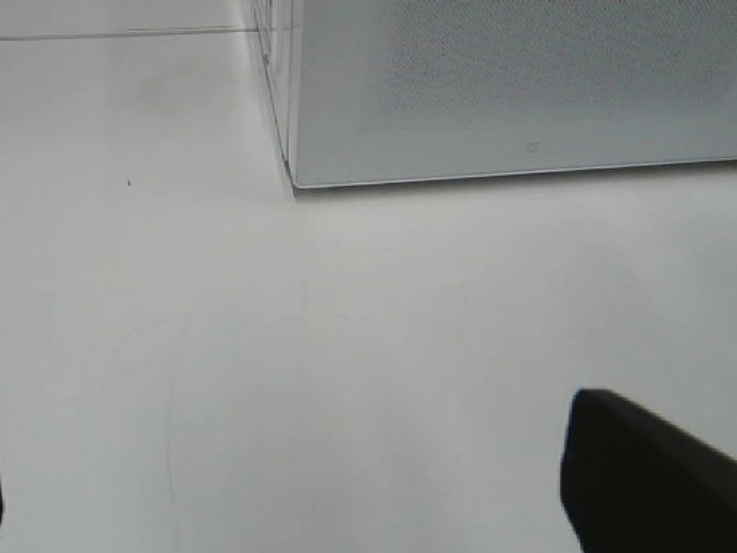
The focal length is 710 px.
How much left-right adjustment before the fingers are lined up with the microwave at (393, 90)?
A: 77 millimetres left
B: 77 millimetres right
-> B: 77 millimetres right
Give the vertical distance between the gripper's pointing direction and the microwave at (393, 90) in the hand-mounted camera view.
A: 44 millimetres down
B: 44 millimetres up
-> B: 44 millimetres up
How far past the fingertips, in the pointing direction, is the microwave at (393, 90)?
A: 385 millimetres
B: 208 millimetres
C: 112 millimetres
-> A: 385 millimetres
